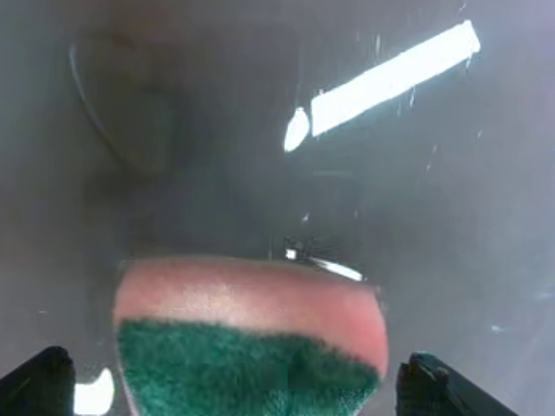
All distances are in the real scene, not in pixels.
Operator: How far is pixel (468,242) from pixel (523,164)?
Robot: 0.020m.
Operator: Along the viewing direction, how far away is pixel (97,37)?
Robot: 0.101m.
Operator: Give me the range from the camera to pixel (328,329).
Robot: 0.096m.
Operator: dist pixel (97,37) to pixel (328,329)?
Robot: 0.073m.
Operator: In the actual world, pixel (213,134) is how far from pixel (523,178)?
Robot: 0.068m.
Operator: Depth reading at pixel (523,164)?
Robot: 0.115m.
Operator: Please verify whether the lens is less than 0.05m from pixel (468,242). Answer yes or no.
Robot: No.
